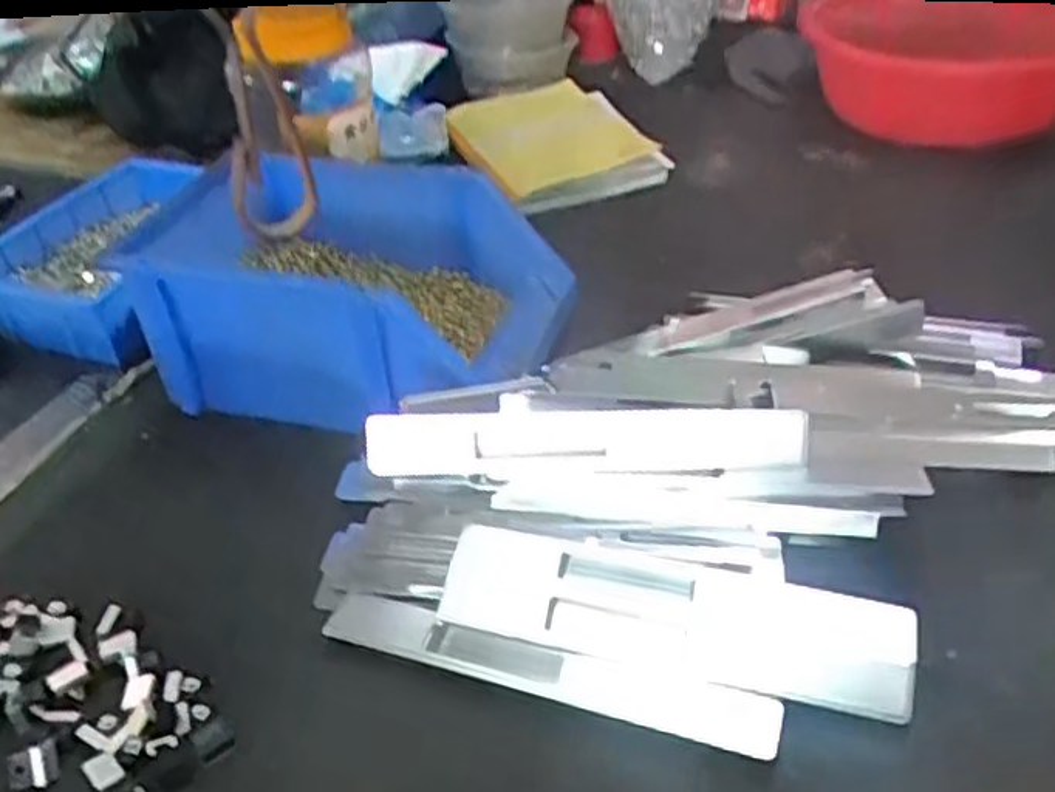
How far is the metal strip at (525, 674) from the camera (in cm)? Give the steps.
Opposite edges: (335, 607), (780, 735)
Actual size ≈ 20.9 cm
Size in the image = √((780 - 335)² + (735 - 607)²) = 463 px
Focal length ≈ 950 px
Depth = focal length · actual size / size in the image = 950 · 20.9 / 463 = 42.9 cm
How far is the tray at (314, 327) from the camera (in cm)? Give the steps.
Opposite edges: (131, 297), (576, 297)
Actual size ≈ 28.2 cm
Size in the image = 576 - 131 = 445 px
Depth = focal length · actual size / size in the image = 950 · 28.2 / 445 = 60.2 cm
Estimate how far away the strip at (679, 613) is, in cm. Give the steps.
Opposite edges: (449, 571), (915, 668)
Actual size ≈ 21.9 cm
Size in the image = √((915 - 449)² + (668 - 571)²) = 476 px
Depth = focal length · actual size / size in the image = 950 · 21.9 / 476 = 43.7 cm
